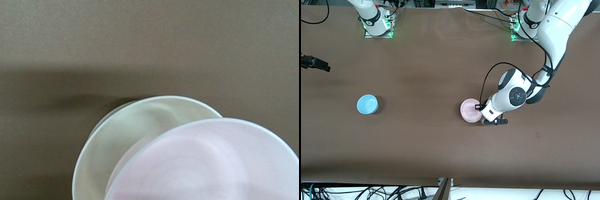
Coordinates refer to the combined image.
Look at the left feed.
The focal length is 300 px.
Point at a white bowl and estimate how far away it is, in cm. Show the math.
Location: (106, 152)
Opposite edges: (72, 185), (187, 98)
Span in the image = √((187 - 72)² + (185 - 98)²) = 144 px
Real span ≈ 10.7 cm
Depth = focal length · real span / span in the image = 300 · 10.7 / 144 = 22.3 cm
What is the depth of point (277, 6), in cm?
23.9
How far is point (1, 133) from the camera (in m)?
0.215
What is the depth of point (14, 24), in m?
0.200
